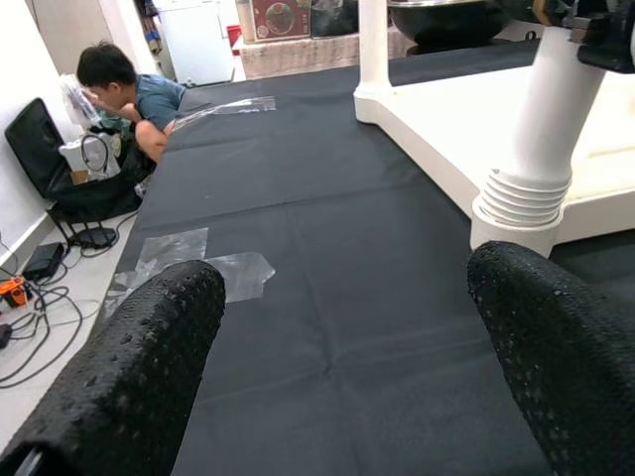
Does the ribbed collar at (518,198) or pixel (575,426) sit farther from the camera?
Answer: ribbed collar at (518,198)
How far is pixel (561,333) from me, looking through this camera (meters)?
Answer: 0.068
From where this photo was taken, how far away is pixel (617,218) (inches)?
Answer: 10.6
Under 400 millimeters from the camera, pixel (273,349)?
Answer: yes
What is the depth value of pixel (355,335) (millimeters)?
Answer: 227
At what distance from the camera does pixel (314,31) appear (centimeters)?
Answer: 118.6
